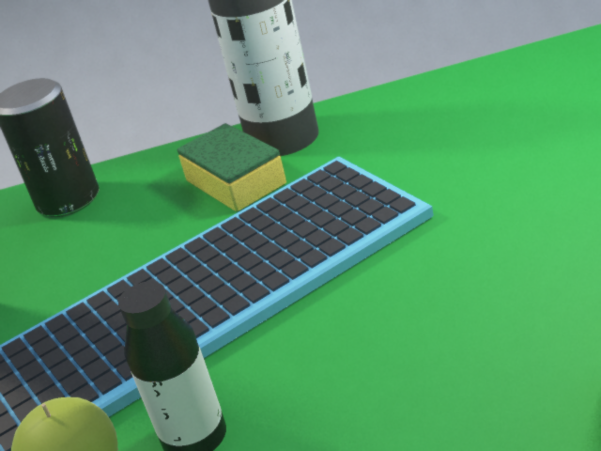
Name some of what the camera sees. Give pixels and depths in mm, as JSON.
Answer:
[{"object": "sponge", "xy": [232, 166], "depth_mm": 863}, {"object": "bottle", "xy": [170, 371], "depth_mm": 588}]

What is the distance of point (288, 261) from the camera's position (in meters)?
0.763

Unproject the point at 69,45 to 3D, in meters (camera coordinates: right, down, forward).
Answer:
(-0.732, -0.569, 2.984)

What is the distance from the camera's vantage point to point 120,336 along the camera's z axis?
0.728m

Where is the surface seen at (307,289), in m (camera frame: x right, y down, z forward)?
(0.006, 0.051, 0.747)

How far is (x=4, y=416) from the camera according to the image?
2.227 feet

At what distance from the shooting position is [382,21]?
8.739ft

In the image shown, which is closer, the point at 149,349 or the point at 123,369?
the point at 149,349

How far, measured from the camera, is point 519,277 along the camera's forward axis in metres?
0.718

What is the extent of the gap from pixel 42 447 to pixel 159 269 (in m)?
0.230

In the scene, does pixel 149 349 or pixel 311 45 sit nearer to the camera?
pixel 149 349

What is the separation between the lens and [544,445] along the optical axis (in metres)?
0.585

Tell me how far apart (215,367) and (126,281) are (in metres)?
0.134

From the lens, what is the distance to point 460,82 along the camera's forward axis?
0.988 m

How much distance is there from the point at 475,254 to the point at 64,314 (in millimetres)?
336

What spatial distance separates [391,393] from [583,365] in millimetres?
130

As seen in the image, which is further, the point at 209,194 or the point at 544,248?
the point at 209,194

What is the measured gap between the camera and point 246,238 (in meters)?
0.803
